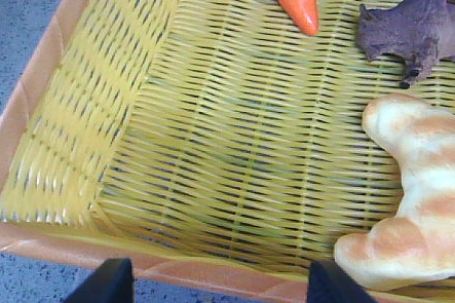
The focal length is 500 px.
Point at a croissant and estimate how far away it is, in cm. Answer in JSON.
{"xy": [444, 222], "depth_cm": 23.8}
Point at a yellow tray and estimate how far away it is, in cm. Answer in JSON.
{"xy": [179, 134], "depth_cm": 29.9}
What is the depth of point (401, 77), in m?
0.319
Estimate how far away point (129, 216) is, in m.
0.276
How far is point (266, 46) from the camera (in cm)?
33.1
